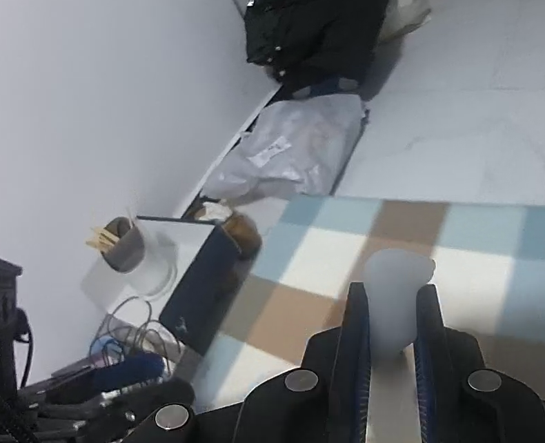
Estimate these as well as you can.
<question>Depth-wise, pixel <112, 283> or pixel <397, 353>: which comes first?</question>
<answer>Should be pixel <397, 353>.</answer>
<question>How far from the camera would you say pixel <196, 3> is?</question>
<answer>Roughly 44 inches from the viewpoint.</answer>
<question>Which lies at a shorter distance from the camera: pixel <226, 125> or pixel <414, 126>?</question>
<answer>Going with pixel <414, 126>.</answer>
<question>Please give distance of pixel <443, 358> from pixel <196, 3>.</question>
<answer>It comes to 50 inches.</answer>
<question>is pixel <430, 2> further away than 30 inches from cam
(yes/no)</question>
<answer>yes</answer>
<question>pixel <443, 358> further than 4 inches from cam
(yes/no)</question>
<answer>no</answer>
